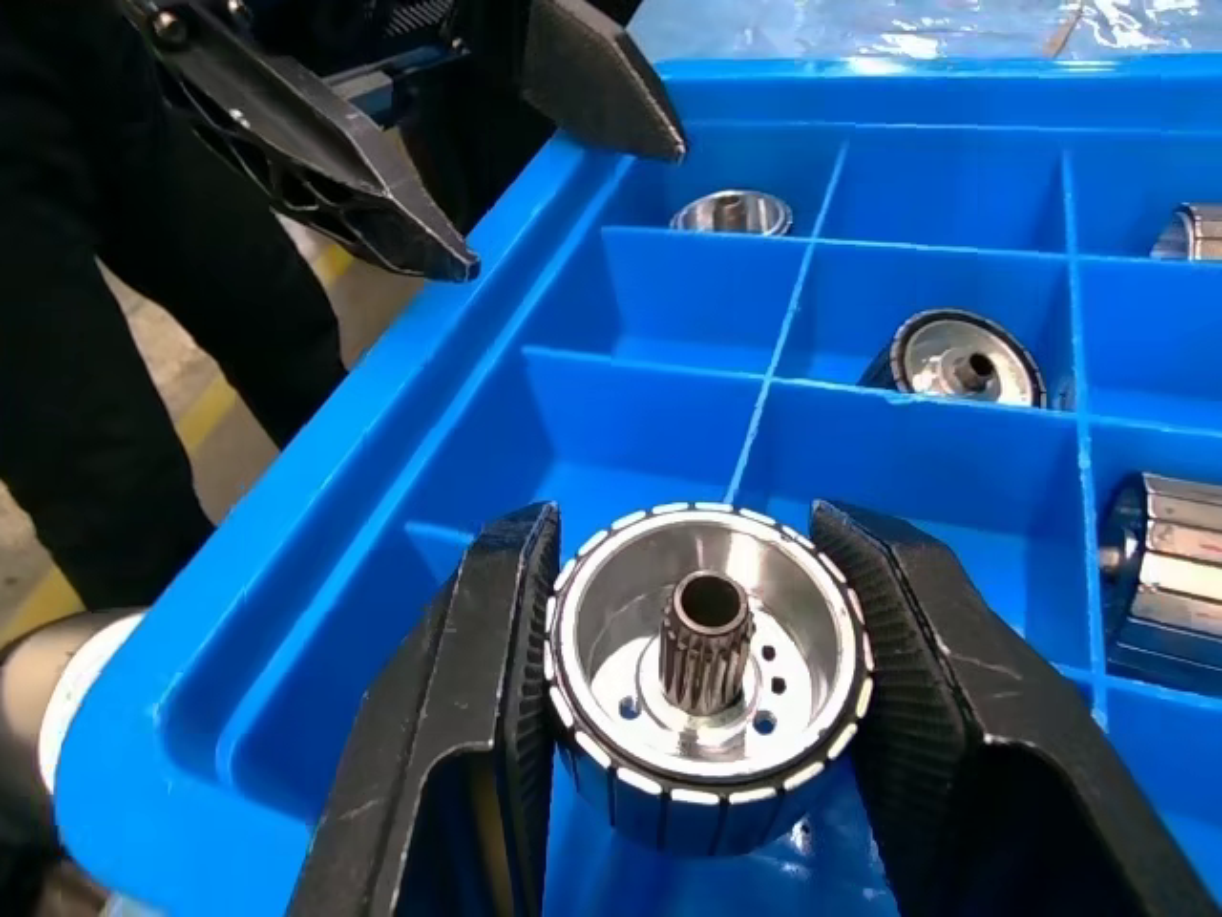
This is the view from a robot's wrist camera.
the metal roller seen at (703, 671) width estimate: 3.3 cm
